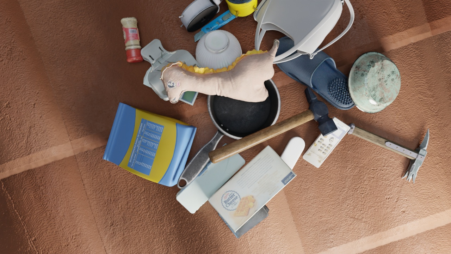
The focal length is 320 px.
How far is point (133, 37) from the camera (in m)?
0.796
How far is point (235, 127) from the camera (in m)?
0.778
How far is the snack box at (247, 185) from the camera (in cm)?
81.8
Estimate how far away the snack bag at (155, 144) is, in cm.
81.2
